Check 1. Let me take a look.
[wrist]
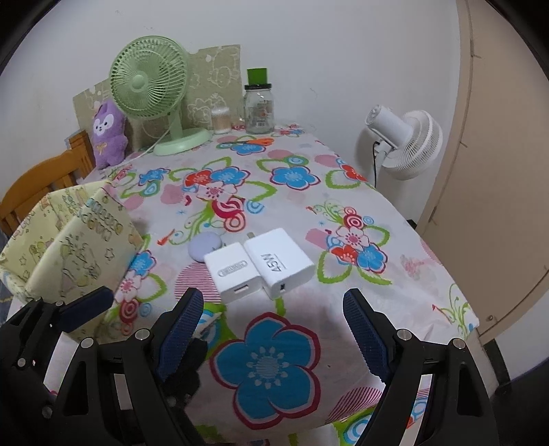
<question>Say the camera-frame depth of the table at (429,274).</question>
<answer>About 186 mm</answer>
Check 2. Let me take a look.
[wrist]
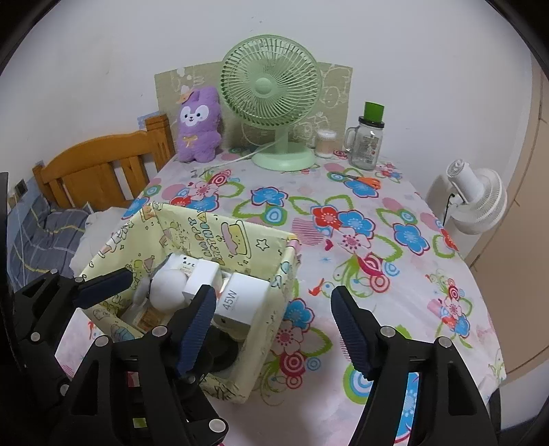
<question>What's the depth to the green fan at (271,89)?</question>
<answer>About 332 mm</answer>
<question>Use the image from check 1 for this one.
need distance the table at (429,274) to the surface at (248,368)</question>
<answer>About 207 mm</answer>
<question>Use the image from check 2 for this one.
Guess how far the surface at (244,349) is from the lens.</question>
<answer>About 122 mm</answer>
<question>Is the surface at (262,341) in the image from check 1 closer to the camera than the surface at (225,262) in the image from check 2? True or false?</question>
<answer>True</answer>
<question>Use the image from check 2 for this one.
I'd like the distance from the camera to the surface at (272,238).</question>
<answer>About 203 mm</answer>
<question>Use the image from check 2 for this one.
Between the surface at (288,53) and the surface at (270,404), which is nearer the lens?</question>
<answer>The surface at (270,404)</answer>
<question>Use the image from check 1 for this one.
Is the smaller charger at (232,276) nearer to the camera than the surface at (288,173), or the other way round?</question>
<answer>The smaller charger at (232,276)</answer>
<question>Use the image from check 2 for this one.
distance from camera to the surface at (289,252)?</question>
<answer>About 182 mm</answer>
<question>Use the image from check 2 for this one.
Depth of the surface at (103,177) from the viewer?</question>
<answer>About 626 mm</answer>
